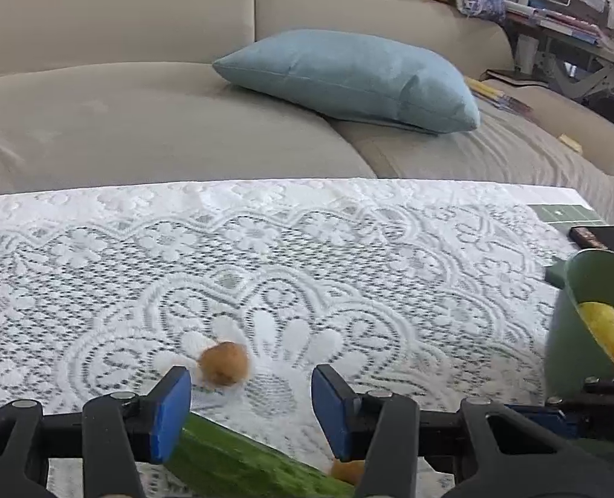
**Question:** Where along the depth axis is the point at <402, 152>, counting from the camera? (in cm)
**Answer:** 68.4

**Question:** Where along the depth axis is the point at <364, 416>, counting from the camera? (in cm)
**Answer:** 10.8

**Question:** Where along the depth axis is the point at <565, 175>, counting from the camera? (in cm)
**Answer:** 81.5

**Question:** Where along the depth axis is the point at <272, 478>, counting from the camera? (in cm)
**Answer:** 17.2

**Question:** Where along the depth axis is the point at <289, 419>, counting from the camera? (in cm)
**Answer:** 24.2

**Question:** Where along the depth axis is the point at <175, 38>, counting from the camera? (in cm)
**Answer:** 100.9

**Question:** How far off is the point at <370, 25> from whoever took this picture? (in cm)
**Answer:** 119.6

